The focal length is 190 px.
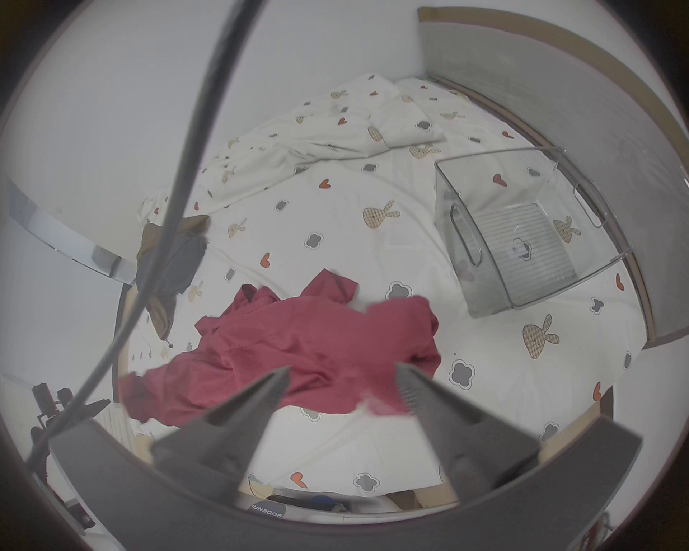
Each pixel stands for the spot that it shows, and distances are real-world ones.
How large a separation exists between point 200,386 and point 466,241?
536 millimetres

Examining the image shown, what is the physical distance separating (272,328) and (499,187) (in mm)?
473

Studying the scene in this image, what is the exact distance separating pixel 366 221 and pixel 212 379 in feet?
1.519

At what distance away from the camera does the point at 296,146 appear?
0.508 m

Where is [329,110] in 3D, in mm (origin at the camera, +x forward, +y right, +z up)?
(618, -59, 688)

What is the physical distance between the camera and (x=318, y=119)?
0.585 m

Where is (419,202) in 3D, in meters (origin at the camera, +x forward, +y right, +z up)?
(0.383, 0.169, 0.164)

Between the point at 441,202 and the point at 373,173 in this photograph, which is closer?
the point at 441,202

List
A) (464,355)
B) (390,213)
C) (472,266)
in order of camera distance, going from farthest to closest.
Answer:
(390,213) > (464,355) > (472,266)

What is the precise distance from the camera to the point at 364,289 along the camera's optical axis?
1.155 ft

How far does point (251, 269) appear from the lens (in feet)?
1.524

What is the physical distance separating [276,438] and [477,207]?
628 mm

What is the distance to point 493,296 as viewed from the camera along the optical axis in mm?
180

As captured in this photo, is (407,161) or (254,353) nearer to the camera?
(254,353)

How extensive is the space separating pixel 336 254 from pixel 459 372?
32.3 centimetres

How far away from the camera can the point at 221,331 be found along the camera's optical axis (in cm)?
31.1

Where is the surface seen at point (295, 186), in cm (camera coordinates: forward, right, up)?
(54.1, -15.2, 27.8)

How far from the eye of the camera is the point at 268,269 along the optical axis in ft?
1.461

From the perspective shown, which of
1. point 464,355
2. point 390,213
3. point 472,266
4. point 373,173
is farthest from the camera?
point 373,173

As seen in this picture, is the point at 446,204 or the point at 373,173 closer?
the point at 446,204

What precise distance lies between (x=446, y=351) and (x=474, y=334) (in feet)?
0.181

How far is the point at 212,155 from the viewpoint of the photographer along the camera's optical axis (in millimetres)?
826

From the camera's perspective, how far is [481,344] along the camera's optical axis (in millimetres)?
253
